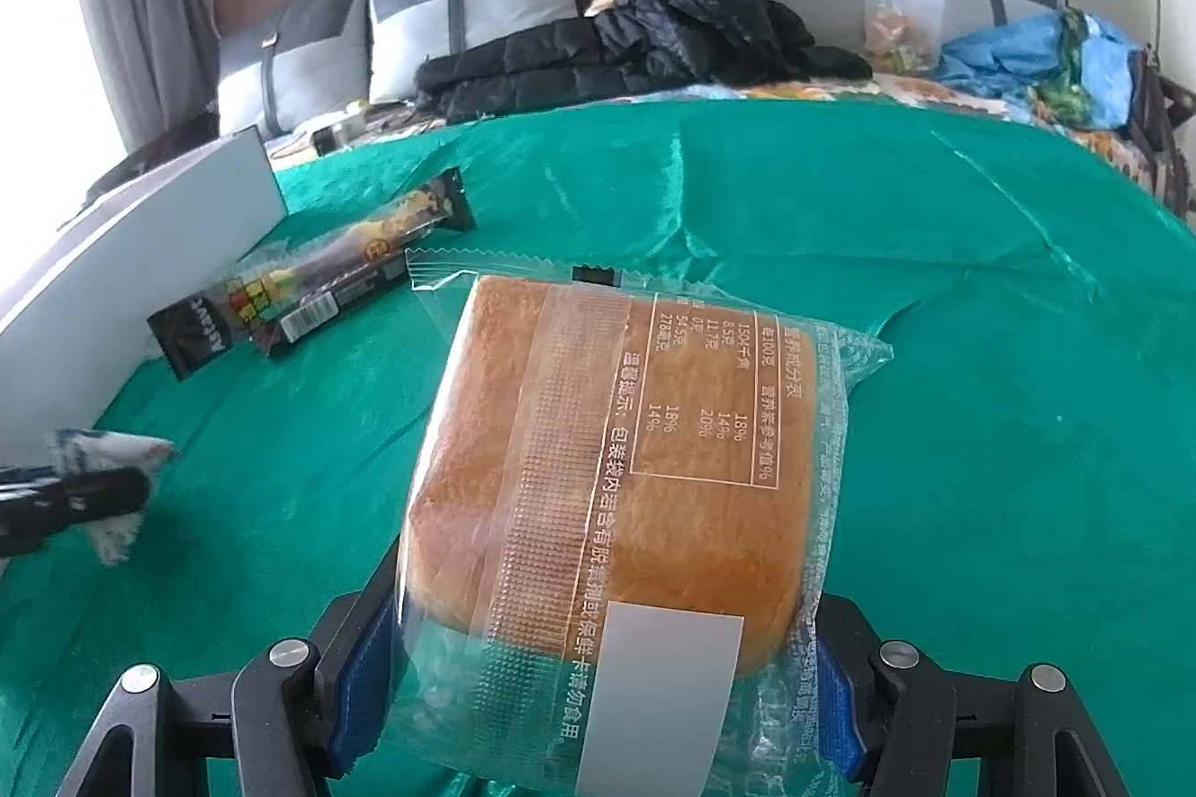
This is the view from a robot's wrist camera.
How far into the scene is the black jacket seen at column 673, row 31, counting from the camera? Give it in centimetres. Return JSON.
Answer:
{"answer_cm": 78.7}
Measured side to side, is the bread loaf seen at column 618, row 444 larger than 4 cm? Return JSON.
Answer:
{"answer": true}
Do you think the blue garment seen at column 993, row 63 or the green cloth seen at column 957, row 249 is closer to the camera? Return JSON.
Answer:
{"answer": "green cloth"}
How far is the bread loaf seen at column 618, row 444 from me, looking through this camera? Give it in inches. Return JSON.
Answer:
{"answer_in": 3.5}
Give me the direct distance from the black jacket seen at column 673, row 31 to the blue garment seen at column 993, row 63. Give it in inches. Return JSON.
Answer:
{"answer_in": 30.3}
